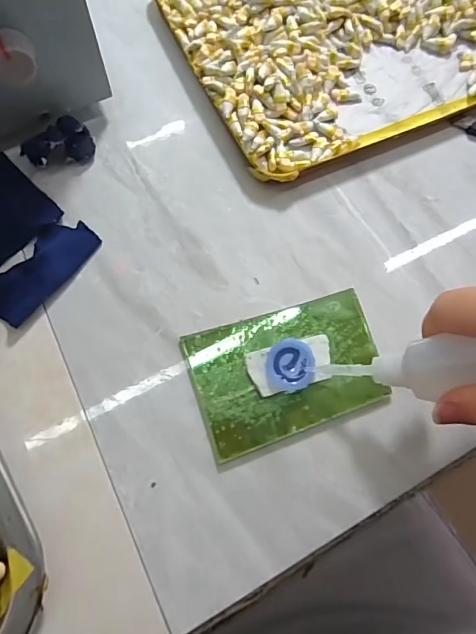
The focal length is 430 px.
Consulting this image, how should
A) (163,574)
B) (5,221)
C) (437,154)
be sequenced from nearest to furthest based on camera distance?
(163,574) → (5,221) → (437,154)

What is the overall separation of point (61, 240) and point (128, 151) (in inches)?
2.93

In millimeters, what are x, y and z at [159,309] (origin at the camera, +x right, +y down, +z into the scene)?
(-45, -5, 252)

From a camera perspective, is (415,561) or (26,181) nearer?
(26,181)

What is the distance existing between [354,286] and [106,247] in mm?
153

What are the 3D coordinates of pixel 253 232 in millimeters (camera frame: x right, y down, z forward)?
(10, -54, 269)

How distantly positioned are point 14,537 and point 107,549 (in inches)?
1.68

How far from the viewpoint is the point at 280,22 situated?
11.67 inches

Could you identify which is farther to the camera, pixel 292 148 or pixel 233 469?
pixel 292 148

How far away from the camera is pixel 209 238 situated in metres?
0.265

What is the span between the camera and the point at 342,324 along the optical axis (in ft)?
0.825

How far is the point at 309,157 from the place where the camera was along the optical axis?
276mm

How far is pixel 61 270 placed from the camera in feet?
0.832

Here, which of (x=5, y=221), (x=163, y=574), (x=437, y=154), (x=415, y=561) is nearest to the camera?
(x=163, y=574)

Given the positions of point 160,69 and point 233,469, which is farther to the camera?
point 160,69

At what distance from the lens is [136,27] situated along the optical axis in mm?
305

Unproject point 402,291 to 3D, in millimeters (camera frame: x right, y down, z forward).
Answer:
(101, -16, 262)

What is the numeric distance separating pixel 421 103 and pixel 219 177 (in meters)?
0.158

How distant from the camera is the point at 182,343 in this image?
246 mm

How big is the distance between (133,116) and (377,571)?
15.43 inches

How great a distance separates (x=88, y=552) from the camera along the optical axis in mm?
221

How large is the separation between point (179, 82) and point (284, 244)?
0.469 feet

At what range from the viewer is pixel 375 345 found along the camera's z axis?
0.248 meters
